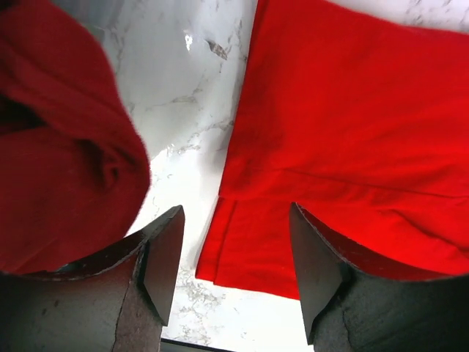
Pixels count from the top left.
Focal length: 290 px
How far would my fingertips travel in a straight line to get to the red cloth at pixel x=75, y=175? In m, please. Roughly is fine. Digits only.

0.08

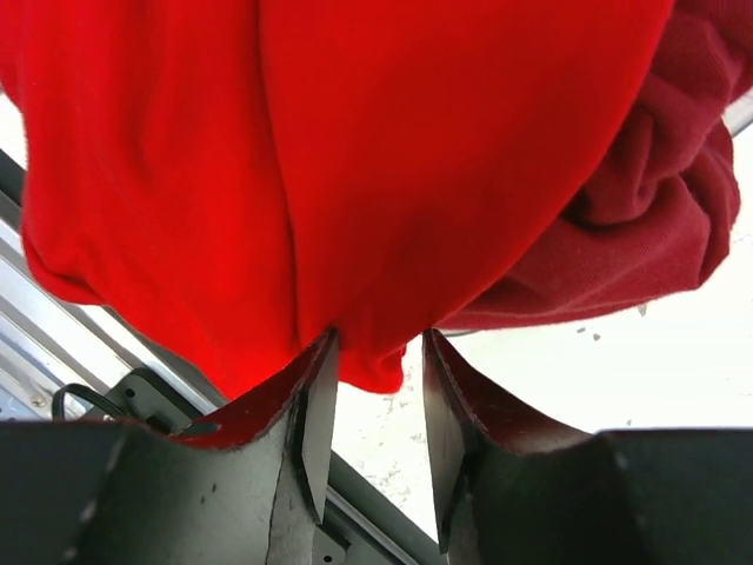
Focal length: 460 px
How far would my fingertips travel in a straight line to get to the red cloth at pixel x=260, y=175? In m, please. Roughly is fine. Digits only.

0.06

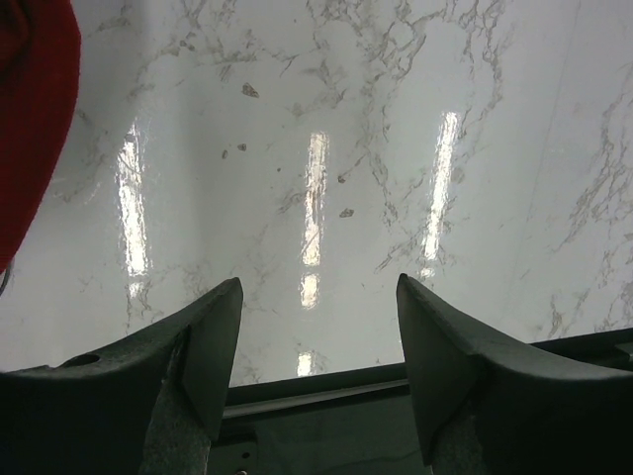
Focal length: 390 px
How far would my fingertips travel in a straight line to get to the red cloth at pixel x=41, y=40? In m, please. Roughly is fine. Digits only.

0.12

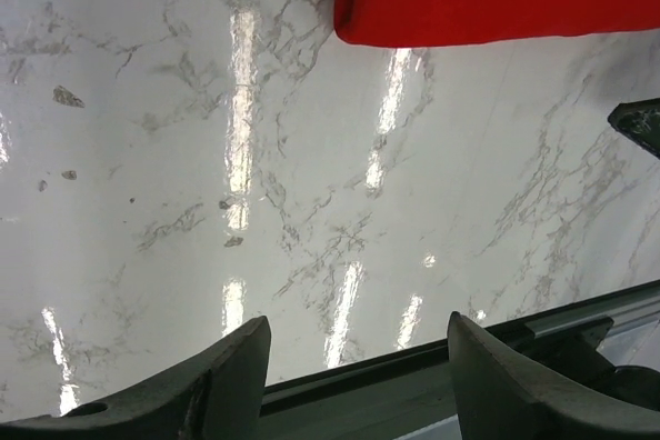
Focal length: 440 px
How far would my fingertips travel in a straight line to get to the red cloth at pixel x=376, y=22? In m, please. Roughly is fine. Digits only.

0.14

